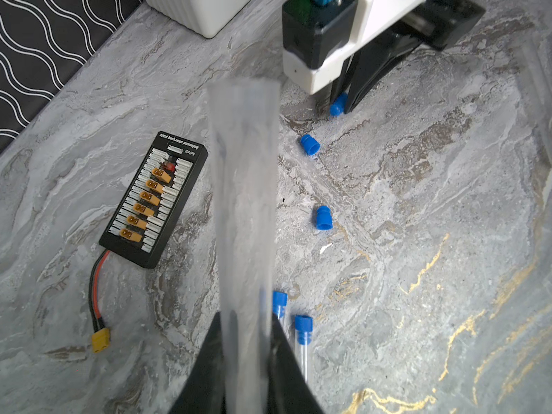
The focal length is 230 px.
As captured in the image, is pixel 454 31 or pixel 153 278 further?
pixel 153 278

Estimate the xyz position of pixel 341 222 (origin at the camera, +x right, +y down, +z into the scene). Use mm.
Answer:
(65, 14, 247)

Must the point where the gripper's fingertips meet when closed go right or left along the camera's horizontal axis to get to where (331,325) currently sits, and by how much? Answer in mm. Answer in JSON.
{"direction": "right", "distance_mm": 59}

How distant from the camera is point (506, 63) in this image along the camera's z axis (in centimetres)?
28.7

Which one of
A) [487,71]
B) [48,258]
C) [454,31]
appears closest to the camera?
[454,31]

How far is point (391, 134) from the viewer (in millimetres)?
271

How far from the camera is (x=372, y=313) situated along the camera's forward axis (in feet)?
0.731

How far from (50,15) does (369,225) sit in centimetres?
53.8

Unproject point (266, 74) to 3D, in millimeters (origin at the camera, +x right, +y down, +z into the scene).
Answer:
(-14, -169, 307)

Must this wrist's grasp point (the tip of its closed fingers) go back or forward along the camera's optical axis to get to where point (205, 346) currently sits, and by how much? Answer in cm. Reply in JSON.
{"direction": "back", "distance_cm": 2.3}

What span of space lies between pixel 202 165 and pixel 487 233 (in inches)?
11.56

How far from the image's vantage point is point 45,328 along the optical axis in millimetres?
229

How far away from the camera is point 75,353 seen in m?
0.222

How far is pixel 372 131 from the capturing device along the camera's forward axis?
273 mm

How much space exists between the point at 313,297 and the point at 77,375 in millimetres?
243

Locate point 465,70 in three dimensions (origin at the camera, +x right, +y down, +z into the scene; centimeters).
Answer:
(21.9, -14.9, 28.9)

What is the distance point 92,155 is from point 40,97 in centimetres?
18.8

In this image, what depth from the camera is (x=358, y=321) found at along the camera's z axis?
0.222 meters

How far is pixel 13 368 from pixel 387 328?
1.224 feet

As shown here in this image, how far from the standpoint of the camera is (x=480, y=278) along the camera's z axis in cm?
22.8

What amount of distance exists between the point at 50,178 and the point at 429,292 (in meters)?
0.458

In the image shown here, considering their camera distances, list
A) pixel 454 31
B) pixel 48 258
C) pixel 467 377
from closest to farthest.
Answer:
pixel 454 31, pixel 467 377, pixel 48 258

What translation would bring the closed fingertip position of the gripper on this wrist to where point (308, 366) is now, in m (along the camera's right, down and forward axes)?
(0.037, 0.083, 0.116)

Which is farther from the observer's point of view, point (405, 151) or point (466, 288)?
point (405, 151)

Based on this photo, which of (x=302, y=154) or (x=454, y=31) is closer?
(x=454, y=31)

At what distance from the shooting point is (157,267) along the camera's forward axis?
0.795 ft

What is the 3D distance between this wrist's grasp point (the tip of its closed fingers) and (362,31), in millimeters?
160
